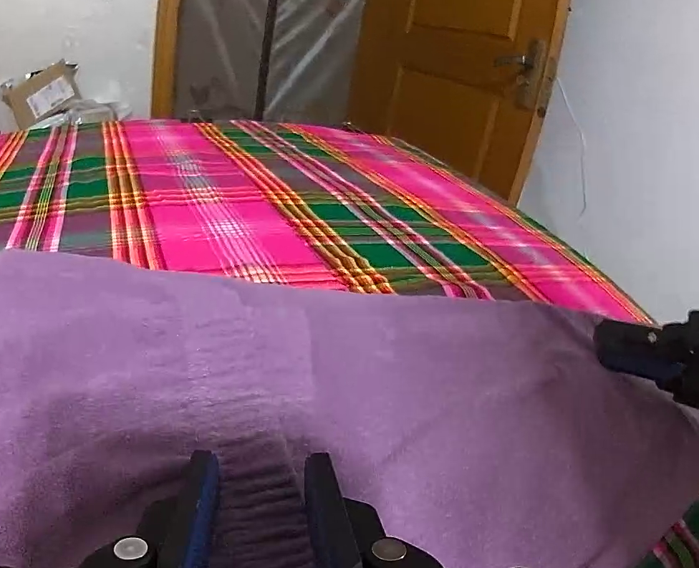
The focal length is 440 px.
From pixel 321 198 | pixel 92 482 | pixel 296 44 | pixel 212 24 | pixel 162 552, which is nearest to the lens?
pixel 162 552

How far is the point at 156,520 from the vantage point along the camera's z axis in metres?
0.078

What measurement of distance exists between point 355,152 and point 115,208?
362 millimetres

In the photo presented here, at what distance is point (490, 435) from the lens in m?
0.166

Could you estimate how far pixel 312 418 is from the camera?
0.463 feet

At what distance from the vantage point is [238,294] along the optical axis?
18.2cm

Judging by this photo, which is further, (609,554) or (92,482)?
(609,554)

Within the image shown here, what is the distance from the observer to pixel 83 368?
0.126 meters

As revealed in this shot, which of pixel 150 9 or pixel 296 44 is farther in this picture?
pixel 296 44

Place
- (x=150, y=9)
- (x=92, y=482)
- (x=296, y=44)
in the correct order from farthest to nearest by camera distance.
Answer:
(x=296, y=44) → (x=150, y=9) → (x=92, y=482)

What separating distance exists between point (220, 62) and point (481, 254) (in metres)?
1.534

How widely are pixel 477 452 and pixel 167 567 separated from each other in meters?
0.126

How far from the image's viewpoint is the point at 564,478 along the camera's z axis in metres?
0.157

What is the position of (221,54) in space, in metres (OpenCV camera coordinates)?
(-0.443, -0.905, 1.497)

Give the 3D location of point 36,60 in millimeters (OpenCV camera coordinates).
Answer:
(-886, -735, 966)

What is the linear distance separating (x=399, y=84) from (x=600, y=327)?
4.679 feet

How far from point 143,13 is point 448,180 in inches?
44.20

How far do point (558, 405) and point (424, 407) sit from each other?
0.079m

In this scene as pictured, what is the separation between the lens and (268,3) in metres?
1.470

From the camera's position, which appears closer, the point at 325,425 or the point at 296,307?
the point at 325,425

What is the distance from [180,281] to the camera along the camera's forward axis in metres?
0.181

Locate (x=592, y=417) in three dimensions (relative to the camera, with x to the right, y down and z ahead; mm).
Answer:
(127, 61, 194)

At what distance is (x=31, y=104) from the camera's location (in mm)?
919
